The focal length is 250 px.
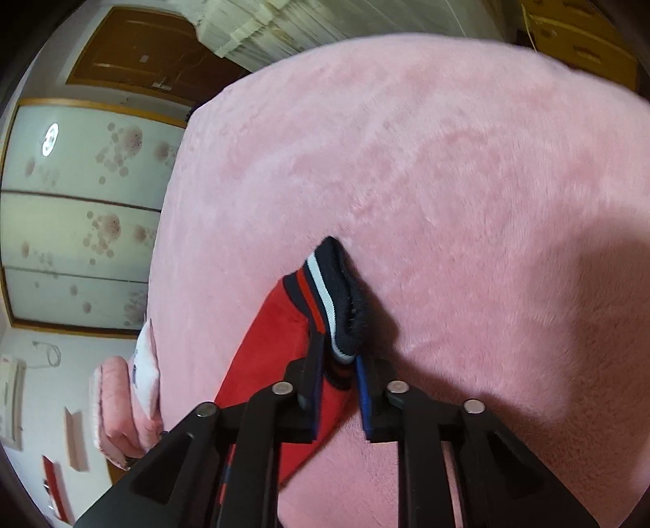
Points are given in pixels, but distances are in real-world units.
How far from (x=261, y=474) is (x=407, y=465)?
0.113 ft

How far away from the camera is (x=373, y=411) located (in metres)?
0.070

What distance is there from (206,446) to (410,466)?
0.052 m

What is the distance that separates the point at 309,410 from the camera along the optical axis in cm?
7.0

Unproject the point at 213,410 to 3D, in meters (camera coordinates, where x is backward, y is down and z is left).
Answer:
(-0.063, 0.044, 0.037)

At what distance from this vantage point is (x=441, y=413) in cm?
6.4

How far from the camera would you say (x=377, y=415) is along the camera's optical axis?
0.068m

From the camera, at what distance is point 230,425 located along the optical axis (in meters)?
0.061

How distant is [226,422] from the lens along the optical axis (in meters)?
0.062

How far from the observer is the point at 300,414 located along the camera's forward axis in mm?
69

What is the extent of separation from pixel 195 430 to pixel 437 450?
0.220ft

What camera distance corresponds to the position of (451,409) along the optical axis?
0.065 meters

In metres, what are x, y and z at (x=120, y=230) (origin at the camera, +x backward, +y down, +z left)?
(-1.539, -0.361, 1.827)

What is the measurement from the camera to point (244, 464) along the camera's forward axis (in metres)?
0.043

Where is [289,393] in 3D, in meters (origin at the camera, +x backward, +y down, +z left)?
(-0.074, 0.040, 0.014)
